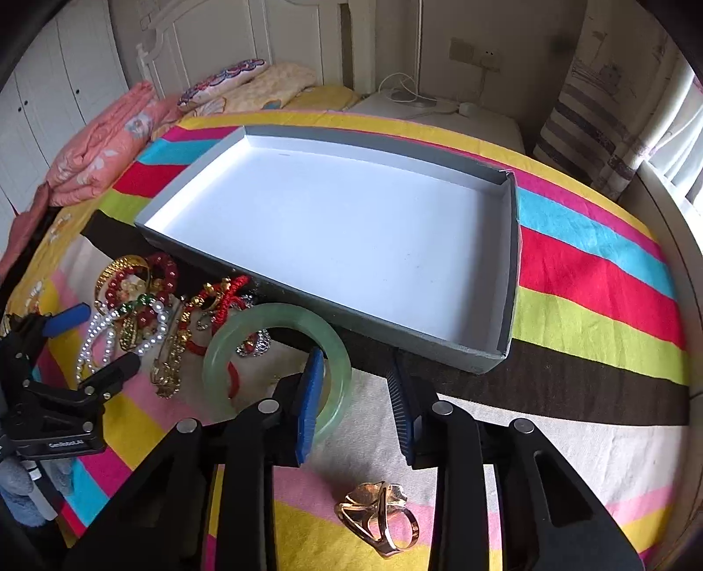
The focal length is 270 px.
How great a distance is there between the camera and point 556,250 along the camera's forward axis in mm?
199

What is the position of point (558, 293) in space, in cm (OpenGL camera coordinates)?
(16.5, -0.3, -17.3)

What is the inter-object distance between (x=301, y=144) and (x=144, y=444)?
11.99 inches

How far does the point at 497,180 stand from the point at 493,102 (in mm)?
812

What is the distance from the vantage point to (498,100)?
66.3 cm

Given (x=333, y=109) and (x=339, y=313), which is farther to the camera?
(x=333, y=109)

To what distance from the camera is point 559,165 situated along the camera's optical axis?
1.545 ft

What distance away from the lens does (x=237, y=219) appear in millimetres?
208

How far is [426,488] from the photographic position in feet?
0.361

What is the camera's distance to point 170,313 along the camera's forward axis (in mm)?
159

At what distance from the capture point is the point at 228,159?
0.256 meters

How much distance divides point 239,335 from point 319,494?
9.5 cm

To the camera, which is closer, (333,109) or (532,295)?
(532,295)

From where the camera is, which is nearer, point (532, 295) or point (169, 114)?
point (532, 295)

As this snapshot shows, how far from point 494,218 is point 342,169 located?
0.148 m

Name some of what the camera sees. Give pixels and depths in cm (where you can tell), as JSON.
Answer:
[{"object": "open grey box", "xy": [514, 264], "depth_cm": 15.3}, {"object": "gold ring", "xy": [378, 523]}, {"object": "pale green jade bangle", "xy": [273, 316]}, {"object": "striped bedspread", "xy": [593, 272]}]

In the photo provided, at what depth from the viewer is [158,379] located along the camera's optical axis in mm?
133

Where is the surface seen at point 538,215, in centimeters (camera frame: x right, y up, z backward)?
(19.1, 7.8, -22.4)
